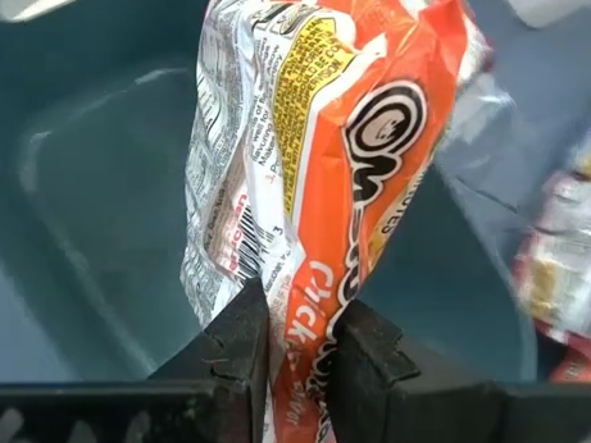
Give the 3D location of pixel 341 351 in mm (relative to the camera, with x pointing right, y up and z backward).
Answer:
(9, -25, -80)

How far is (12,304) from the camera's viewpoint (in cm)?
22.6

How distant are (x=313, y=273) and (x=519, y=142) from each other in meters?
0.348

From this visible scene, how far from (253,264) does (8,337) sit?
0.211 metres

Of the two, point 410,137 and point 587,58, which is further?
point 587,58

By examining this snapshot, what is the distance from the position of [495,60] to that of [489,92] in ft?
0.098

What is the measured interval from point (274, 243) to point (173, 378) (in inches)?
1.28

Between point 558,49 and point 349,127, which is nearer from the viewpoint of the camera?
point 349,127

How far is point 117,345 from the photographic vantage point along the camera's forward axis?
8.98 inches

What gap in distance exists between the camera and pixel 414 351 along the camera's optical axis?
0.228 ft

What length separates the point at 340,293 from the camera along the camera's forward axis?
7.5 centimetres

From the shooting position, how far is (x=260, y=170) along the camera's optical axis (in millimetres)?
83

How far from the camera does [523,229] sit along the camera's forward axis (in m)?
0.353

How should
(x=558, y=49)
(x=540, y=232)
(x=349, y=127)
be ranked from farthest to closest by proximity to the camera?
(x=558, y=49), (x=540, y=232), (x=349, y=127)

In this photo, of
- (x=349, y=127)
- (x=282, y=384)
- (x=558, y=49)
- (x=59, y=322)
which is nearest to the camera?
(x=349, y=127)

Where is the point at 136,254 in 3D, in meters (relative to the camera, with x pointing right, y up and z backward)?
(-0.097, -0.020, -0.244)

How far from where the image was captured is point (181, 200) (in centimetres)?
25.5

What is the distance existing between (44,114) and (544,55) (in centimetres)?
40.1

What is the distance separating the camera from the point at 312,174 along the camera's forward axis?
2.69 inches

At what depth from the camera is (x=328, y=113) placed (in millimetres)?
65

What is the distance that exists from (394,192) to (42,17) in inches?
7.63

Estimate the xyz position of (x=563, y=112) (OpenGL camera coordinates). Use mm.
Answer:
(230, 95, -381)
